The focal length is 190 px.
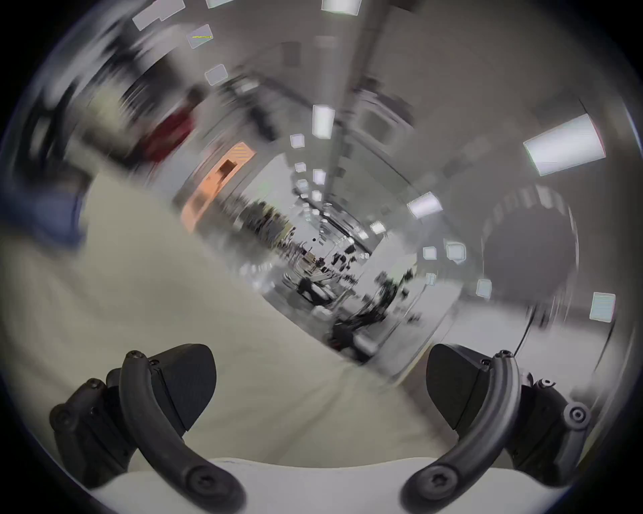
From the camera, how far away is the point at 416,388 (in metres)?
0.797

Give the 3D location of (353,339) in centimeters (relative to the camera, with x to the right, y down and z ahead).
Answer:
(41.9, 107.0, 232.4)

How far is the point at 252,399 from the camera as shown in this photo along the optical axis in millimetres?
329

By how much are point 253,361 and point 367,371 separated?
28.42 inches

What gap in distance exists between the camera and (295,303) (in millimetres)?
3161

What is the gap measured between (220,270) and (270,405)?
723mm

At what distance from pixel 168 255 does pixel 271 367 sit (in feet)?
1.838

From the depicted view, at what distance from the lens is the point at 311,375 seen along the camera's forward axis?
582 millimetres

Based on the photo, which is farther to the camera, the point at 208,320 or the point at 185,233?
the point at 185,233

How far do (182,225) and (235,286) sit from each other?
55.1 centimetres

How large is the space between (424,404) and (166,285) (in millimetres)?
1192

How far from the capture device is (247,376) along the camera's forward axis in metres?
0.391

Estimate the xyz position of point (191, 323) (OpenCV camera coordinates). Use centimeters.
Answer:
(-34.6, 17.6, 41.4)

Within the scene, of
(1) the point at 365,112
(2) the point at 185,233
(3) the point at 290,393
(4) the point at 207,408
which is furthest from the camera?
(1) the point at 365,112

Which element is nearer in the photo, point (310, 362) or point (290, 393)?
point (290, 393)

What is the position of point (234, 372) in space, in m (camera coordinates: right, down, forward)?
(-0.209, 0.278, 0.376)

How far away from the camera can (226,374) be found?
0.348m

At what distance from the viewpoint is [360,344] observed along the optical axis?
7.605 ft

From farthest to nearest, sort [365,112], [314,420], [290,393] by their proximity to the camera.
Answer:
[365,112] > [290,393] > [314,420]

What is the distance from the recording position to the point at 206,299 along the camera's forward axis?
56.9 cm

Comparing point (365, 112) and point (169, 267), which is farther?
point (365, 112)

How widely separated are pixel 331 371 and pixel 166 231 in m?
0.978

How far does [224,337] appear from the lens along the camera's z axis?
18.59 inches
